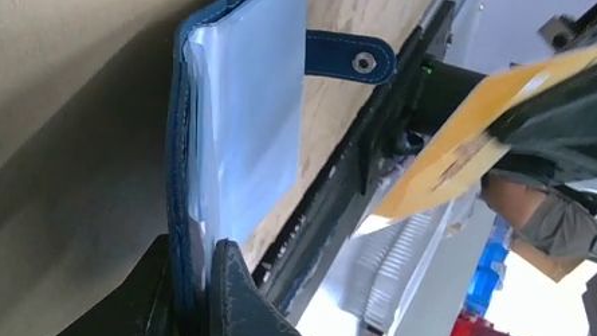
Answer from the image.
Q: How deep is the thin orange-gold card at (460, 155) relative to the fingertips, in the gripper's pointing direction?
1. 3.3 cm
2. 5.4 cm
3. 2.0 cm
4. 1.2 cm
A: 1.
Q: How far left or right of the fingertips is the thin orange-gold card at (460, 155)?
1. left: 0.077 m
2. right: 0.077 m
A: 2.
